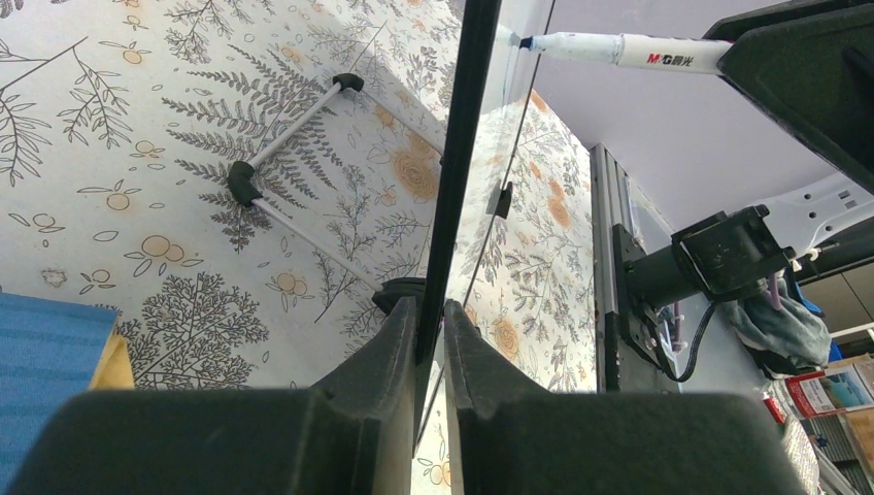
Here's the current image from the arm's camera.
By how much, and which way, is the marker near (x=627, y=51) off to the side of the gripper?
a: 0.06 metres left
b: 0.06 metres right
b: 0.06 metres right
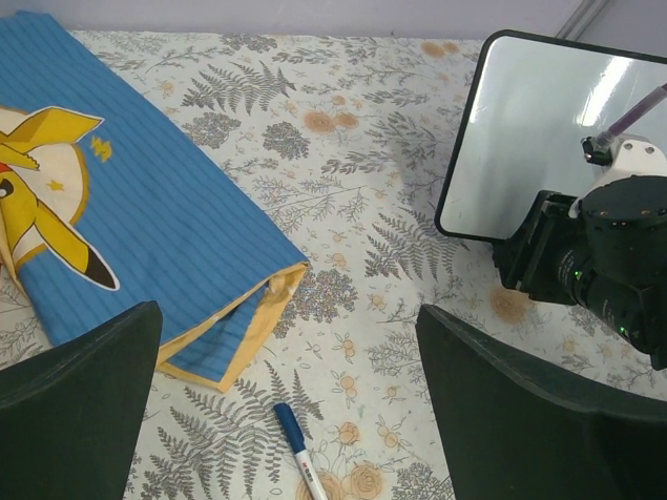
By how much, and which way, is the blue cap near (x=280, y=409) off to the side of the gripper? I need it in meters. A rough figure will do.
0.01 metres left
